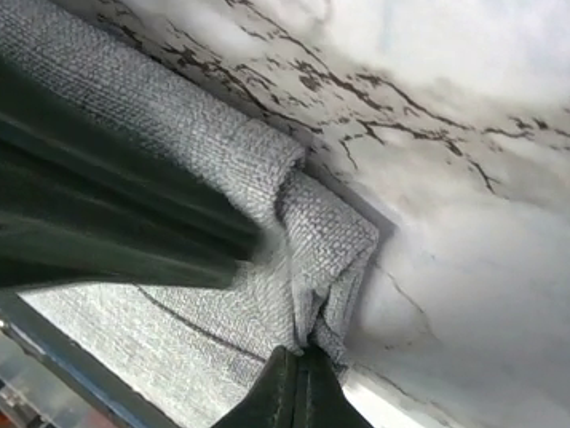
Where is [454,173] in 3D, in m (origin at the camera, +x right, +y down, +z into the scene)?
(0.024, -0.006, 0.087)

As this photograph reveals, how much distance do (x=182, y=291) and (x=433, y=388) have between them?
64mm

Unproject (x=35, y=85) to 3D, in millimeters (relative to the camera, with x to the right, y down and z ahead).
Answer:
(-36, -18, 96)

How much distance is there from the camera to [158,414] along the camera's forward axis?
1.189 ft

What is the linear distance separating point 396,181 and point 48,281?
0.225ft

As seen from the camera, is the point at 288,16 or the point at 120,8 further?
the point at 120,8

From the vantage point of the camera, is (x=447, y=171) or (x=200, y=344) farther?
(x=200, y=344)

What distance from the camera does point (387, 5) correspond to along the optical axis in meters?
0.078

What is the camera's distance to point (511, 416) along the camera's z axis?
117mm

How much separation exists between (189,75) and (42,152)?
3.1 centimetres

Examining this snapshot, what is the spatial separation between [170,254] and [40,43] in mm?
48

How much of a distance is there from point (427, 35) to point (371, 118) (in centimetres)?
1.8

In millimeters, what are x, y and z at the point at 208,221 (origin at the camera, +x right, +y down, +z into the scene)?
(-13, 1, 108)

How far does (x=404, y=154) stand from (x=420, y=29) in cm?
2.0

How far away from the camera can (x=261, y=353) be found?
5.76 inches

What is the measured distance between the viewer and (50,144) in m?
0.094

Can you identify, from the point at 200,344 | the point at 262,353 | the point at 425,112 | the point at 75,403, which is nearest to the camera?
the point at 425,112

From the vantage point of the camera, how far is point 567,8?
0.063 meters

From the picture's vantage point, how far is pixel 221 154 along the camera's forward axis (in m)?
0.107

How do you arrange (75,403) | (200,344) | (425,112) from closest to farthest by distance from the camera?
1. (425,112)
2. (200,344)
3. (75,403)

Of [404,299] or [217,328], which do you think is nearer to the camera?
[404,299]

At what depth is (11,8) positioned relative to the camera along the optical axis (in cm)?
12.4

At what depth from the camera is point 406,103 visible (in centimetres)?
8.5
